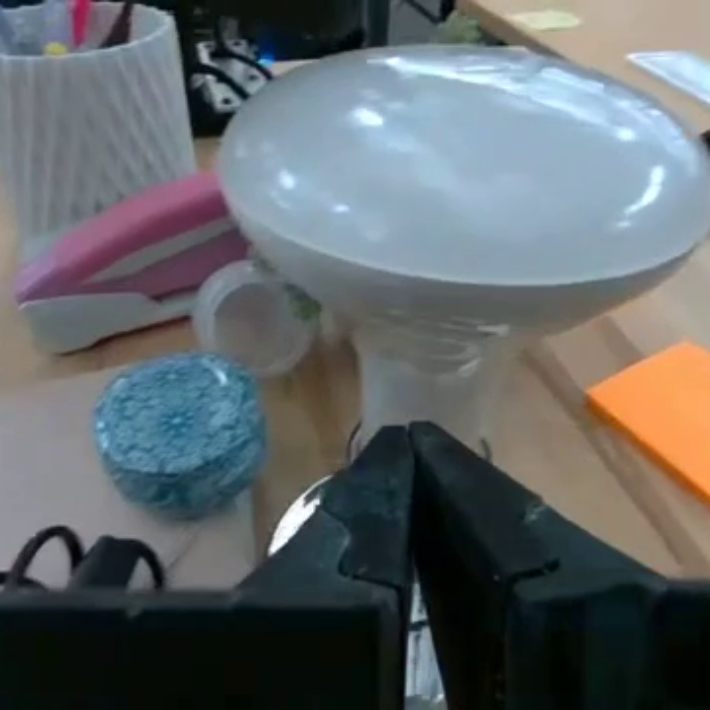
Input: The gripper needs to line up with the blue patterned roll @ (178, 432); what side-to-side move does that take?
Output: 7.2 centimeters to the left
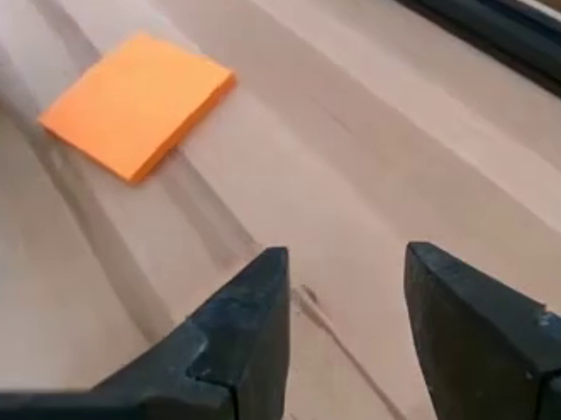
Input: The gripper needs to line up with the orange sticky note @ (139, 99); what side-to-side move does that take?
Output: 9.2 centimeters to the left
